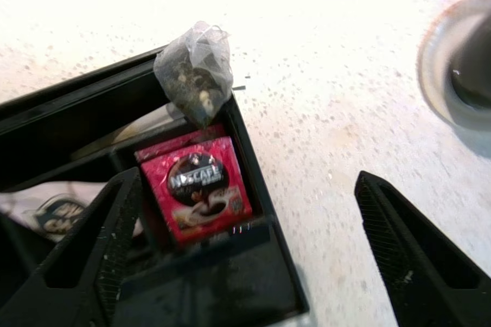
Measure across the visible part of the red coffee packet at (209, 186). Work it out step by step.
Physical size ≈ 6.1 cm
Edge pixels: (158, 203), (241, 177)
Size in pixels = √((241 − 158)² + (203 − 177)²) = 87 px
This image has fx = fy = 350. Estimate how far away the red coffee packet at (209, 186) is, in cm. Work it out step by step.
Depth = focal length × physical size ÷ size in pixels = 350 × 6.1 ÷ 87 = 24.5 cm
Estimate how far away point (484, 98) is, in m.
0.27
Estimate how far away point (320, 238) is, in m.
0.29
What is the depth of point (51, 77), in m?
0.30
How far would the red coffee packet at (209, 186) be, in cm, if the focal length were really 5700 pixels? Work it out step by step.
Depth = focal length × physical size ÷ size in pixels = 5700 × 6.1 ÷ 87 = 399.7 cm
